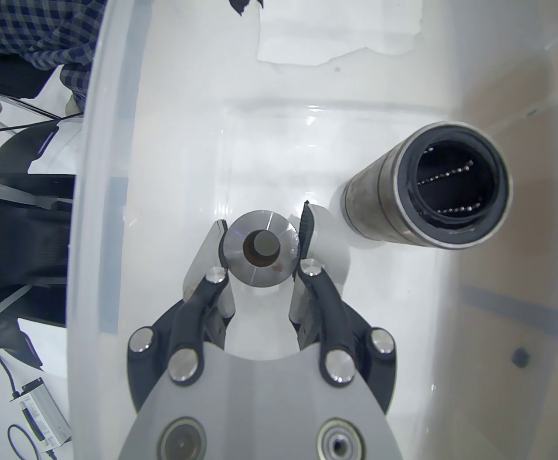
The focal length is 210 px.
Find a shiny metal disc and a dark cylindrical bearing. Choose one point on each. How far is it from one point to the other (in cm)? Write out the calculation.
Shiny metal disc: pixel (260, 245), depth ≈ 9.9 cm
Dark cylindrical bearing: pixel (440, 189), depth ≈ 9.2 cm
Offset across the image ≈ 8.9 cm
Depth offset = 9.9 − 9.2 = 0.7 cm
Distance = √(offset across the image² + depth offset²) = √(8.9² + 0.7²) = 8.9 cm
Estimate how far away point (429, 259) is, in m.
0.144
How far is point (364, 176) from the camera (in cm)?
11.3
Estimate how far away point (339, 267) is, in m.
0.100
